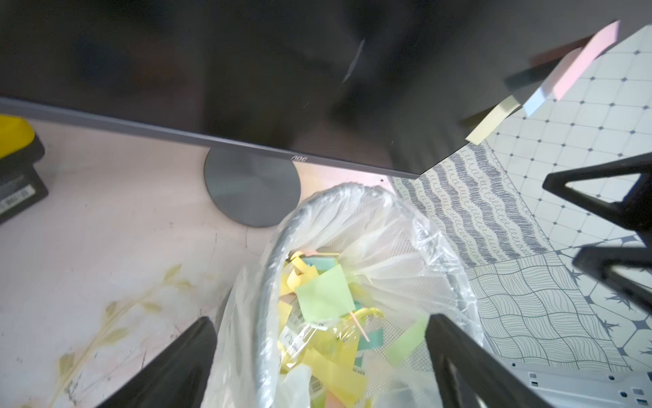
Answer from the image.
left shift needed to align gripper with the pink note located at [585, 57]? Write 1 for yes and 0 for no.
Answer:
0
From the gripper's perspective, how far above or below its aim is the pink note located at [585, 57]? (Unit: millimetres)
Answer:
107 mm up
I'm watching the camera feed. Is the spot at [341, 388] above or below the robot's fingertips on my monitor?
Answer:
below
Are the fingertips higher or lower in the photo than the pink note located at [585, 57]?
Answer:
lower
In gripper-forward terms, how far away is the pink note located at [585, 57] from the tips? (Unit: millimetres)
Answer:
265 mm
